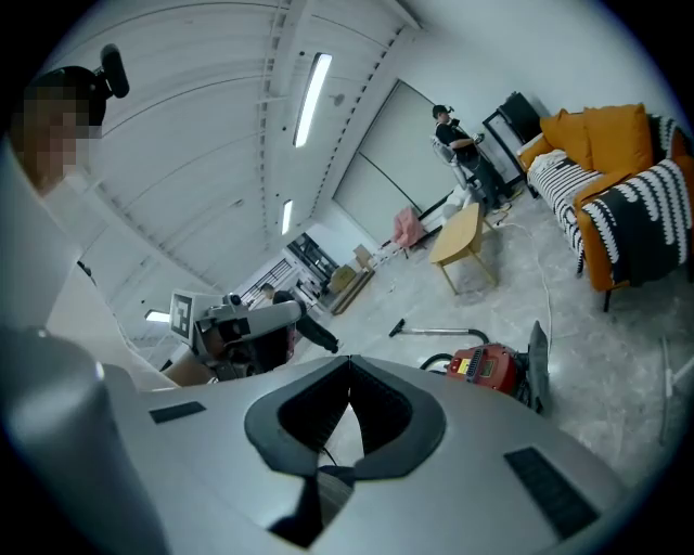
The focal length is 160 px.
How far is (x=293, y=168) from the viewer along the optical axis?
260.0 centimetres

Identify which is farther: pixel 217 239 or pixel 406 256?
pixel 406 256

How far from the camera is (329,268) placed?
6708mm

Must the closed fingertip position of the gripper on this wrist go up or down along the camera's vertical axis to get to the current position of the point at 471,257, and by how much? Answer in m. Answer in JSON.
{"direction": "up", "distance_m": 0.301}

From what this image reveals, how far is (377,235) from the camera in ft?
15.161

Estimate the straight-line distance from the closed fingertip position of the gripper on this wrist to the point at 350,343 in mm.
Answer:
2630

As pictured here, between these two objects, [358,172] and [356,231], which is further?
[356,231]

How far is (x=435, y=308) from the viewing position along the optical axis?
156.7cm

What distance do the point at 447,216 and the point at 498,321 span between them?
2.128 metres

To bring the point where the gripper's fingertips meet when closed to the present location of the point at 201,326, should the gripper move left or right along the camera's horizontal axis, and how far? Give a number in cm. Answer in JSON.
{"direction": "left", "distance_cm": 17.6}

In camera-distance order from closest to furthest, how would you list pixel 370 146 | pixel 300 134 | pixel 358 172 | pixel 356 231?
pixel 300 134, pixel 370 146, pixel 358 172, pixel 356 231

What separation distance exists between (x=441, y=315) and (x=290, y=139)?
301.0 centimetres

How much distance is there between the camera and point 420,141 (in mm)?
2338

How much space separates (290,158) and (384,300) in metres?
2.921

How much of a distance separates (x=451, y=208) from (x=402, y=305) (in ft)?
5.830

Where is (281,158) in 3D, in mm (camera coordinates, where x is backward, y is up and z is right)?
(-2139, 1881, -1028)

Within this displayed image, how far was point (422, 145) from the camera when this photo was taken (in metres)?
2.375

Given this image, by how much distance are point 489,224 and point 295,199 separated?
3.762 m

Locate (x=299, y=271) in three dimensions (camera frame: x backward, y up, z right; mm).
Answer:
(-6505, 295, -1915)

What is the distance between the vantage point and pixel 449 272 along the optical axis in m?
1.808

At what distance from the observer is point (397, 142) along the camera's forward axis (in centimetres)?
257.9

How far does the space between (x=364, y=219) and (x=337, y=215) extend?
0.886 m

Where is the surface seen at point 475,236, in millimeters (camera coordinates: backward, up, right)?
(-1072, 328, 999)

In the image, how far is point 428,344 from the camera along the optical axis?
1.270 metres

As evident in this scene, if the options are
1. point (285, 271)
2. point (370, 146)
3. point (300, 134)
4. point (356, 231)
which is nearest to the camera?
point (300, 134)

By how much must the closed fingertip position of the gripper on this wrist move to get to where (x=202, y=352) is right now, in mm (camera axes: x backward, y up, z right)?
(-47, -39, -172)
